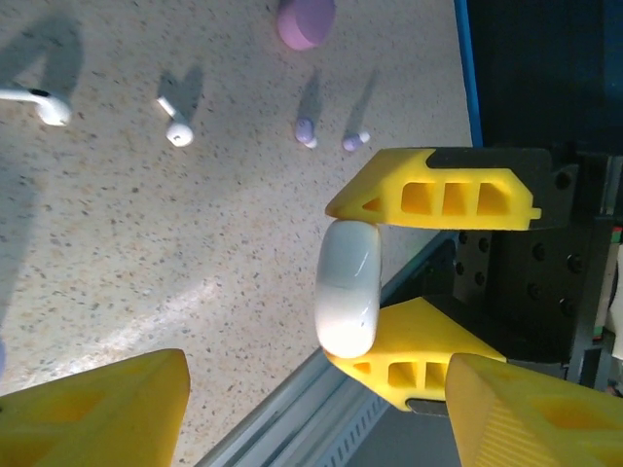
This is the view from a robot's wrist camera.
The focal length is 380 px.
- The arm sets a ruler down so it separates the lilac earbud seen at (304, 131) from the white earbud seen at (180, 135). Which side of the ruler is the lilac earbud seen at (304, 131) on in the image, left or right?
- Right
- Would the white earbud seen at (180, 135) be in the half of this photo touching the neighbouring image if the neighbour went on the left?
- Yes
